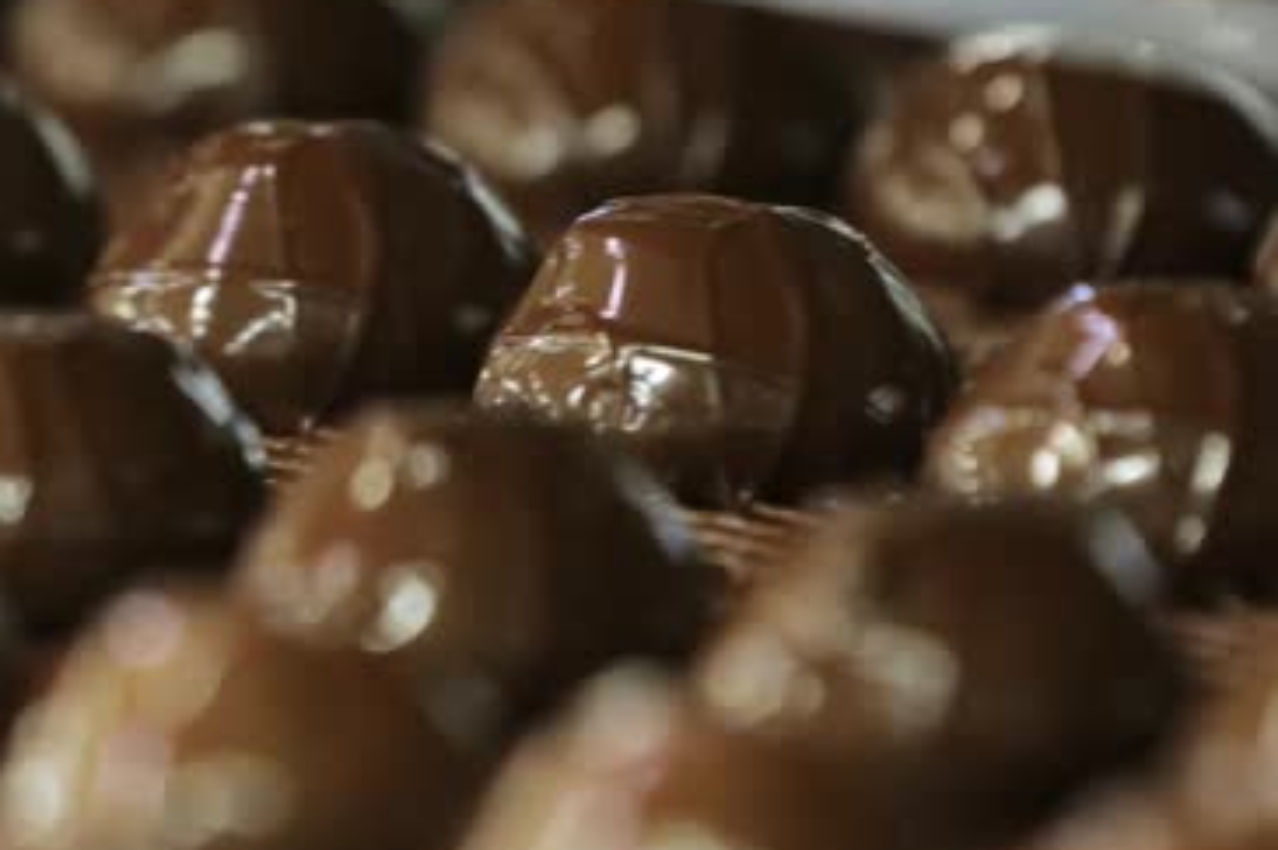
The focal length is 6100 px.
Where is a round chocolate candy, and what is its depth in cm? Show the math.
Location: (225, 760)
Endpoints: (15, 732), (467, 788)
Size in pixels = √((467 − 15)² + (788 − 732)²) = 455 px
Real size ≈ 2.5 cm
Depth = focal length × real size ÷ size in pixels = 6100 × 2.5 ÷ 455 = 33.5 cm
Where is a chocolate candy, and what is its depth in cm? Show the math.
Location: (726, 348)
Endpoints: (516, 313), (950, 386)
Size in pixels = √((950 − 516)² + (386 − 313)²) = 440 px
Real size ≈ 3.0 cm
Depth = focal length × real size ÷ size in pixels = 6100 × 3.0 ÷ 440 = 41.6 cm
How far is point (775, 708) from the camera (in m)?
0.345
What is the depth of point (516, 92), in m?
0.530
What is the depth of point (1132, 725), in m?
0.353
